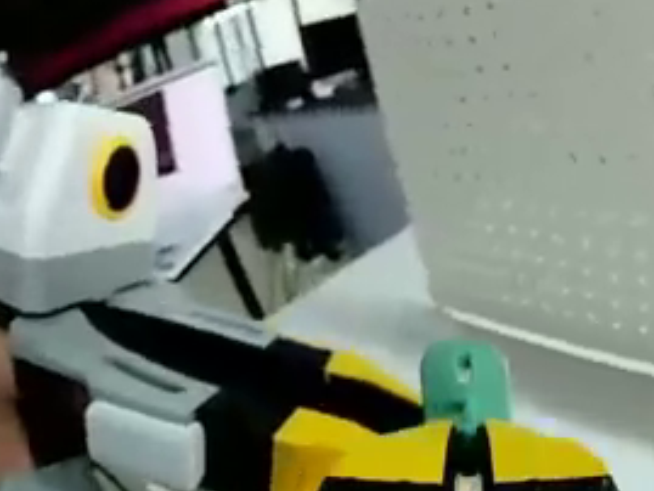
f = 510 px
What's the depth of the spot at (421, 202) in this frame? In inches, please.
21.2 inches
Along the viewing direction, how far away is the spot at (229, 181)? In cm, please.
88.8 centimeters
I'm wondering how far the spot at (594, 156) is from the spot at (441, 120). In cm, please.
15.6 centimeters
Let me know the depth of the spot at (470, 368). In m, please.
0.123 meters
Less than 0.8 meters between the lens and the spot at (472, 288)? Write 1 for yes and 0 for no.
1
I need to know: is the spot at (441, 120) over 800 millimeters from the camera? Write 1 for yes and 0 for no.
0
